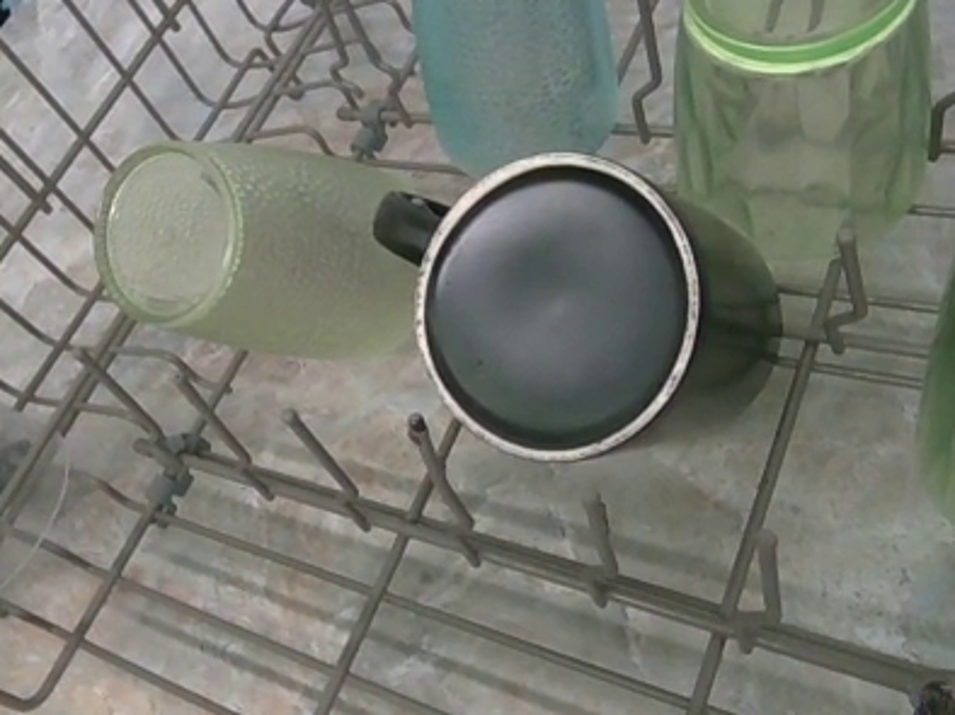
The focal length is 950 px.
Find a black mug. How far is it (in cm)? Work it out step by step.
Position in the image: (592, 313)
Edge pixels: (546, 155), (624, 443)
Apparent size = sqrt((624 - 546)^2 + (443 - 155)^2) = 298 px
True size ≈ 7.7 cm
Depth = focal length * true size / apparent size = 950 * 7.7 / 298 = 24.5 cm
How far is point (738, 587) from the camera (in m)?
0.303
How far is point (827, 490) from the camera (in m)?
0.316
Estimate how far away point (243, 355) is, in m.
0.441
